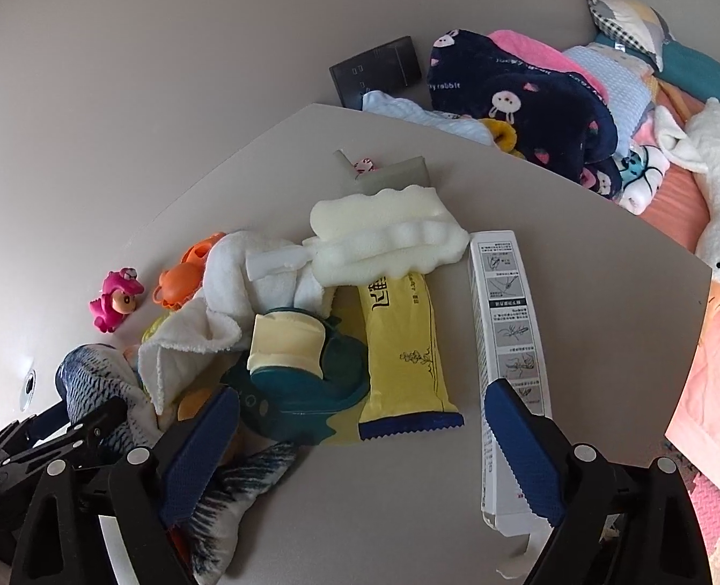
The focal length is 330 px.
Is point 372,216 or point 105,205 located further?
point 105,205

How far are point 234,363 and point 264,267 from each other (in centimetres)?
7.1

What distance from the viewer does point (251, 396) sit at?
18.2 cm

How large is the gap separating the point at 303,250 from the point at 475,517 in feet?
0.519

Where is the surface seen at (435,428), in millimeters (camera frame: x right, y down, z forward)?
(34, 61, 136)

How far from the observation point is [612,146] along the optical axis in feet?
1.017

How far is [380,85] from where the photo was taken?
449mm

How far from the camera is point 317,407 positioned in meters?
0.166

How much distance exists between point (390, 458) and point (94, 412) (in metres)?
0.179

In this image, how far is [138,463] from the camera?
0.061 meters

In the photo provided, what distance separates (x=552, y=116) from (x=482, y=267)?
0.315 m

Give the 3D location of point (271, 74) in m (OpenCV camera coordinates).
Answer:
(-0.114, -0.282, 0.347)

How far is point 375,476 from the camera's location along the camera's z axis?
14.0 cm

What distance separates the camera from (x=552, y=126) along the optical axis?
1.044ft

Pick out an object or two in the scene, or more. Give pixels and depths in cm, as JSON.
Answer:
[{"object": "yellow wrapper", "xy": [404, 349], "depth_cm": 15.0}, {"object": "teal-and-cream slipper", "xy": [296, 365], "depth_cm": 13.8}, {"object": "long white carton", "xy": [511, 355], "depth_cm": 13.0}]

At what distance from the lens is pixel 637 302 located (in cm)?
14.4

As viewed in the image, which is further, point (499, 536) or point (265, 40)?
point (265, 40)
